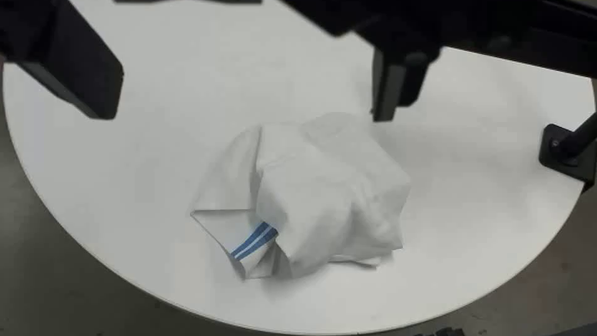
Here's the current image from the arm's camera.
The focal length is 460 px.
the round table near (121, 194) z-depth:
59.1 cm
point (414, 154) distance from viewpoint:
66.3 cm
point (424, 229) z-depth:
60.7 cm
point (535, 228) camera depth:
62.1 cm
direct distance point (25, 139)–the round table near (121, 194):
14.7 cm
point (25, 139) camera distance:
61.6 cm
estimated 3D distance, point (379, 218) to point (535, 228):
24.9 cm
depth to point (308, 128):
58.8 cm
